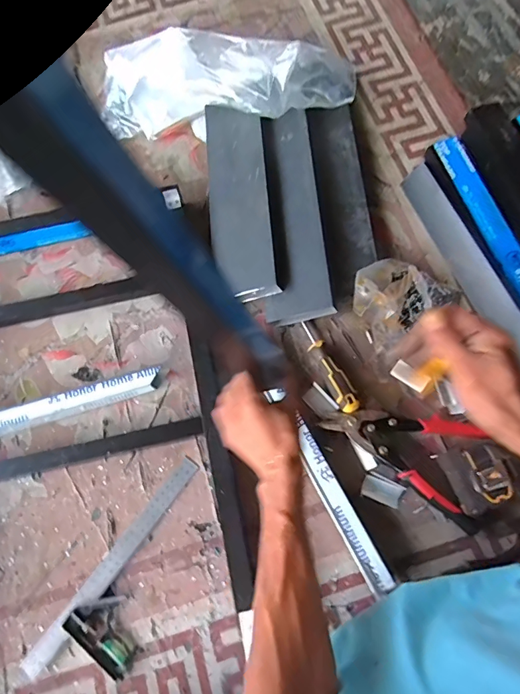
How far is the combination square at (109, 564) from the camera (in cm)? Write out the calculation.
Endpoints: (195, 463), (25, 677)
Actual size ≈ 34.2 cm
Size in pixels = √((195 − 25)² + (677 − 463)²) = 273 px
Focal length ≈ 440 px
Distance from the camera = focal length × actual size / size in pixels = 440 × 34.2 / 273 = 55.1 cm
